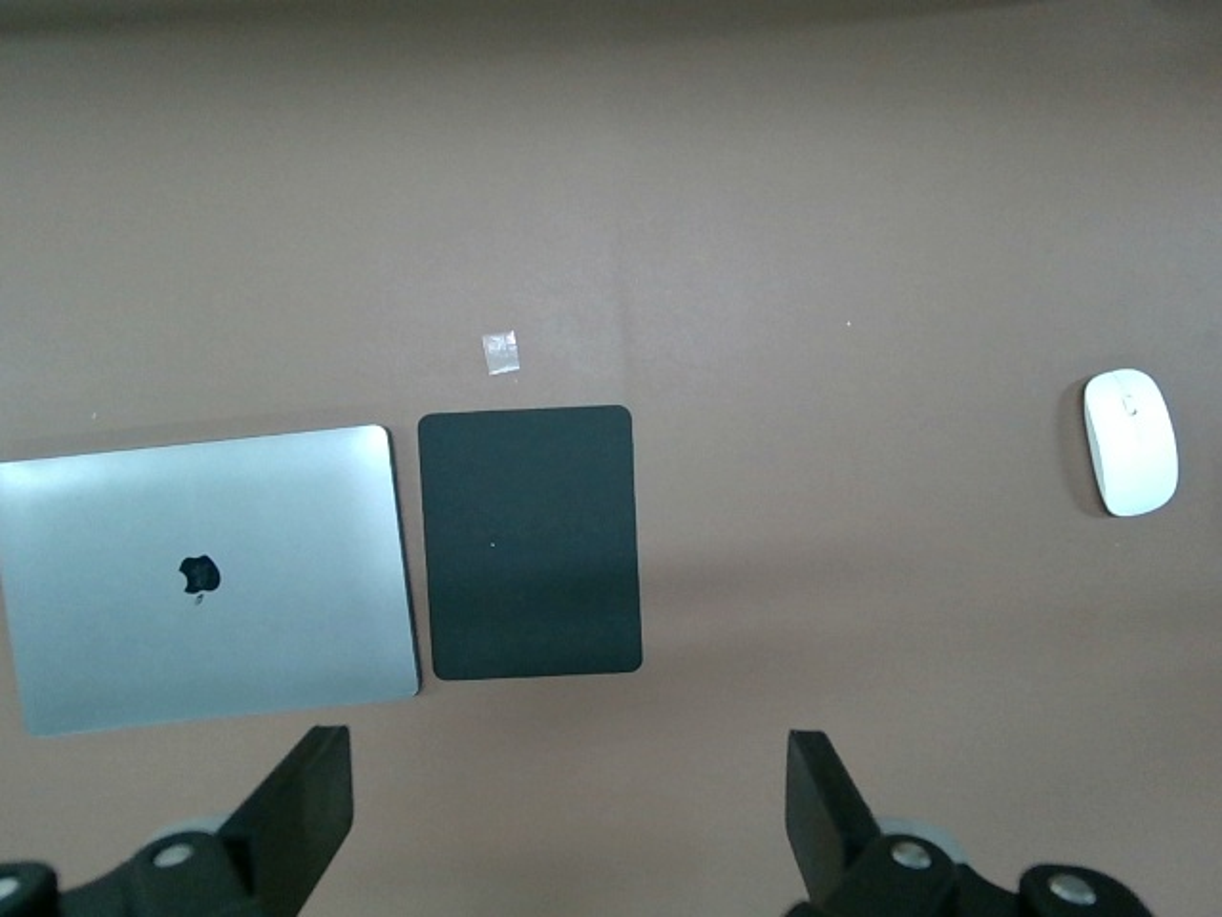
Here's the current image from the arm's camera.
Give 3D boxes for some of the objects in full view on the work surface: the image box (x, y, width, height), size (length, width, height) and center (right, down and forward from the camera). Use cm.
white computer mouse: [1085, 369, 93, 147]; [11.1, 6.6, 1.8]; [39.4, -1.2, 55.9] cm

